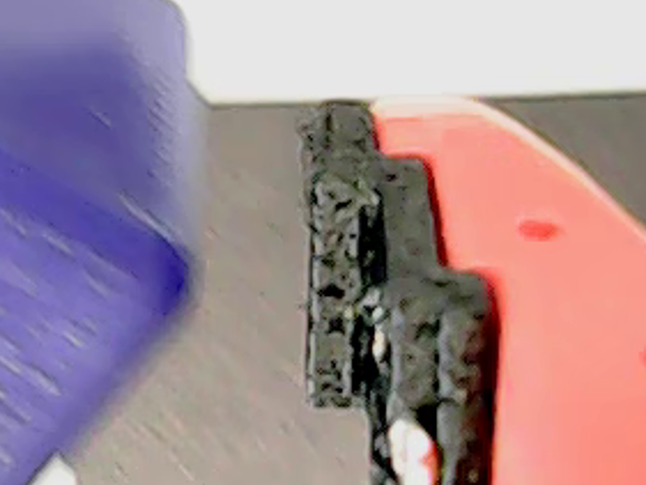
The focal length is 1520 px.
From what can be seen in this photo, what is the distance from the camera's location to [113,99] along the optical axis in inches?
3.82

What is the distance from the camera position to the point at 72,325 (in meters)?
0.087

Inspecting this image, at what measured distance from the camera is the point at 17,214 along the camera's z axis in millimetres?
84

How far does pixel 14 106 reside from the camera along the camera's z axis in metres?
0.089

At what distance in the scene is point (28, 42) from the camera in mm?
96

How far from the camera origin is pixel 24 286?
3.36 inches

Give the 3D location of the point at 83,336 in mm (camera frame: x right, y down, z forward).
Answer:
(-14, 5, 87)

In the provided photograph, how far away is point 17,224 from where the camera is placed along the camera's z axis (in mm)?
84

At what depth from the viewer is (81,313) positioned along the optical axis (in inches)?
3.39

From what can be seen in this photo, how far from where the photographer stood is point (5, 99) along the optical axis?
0.088m
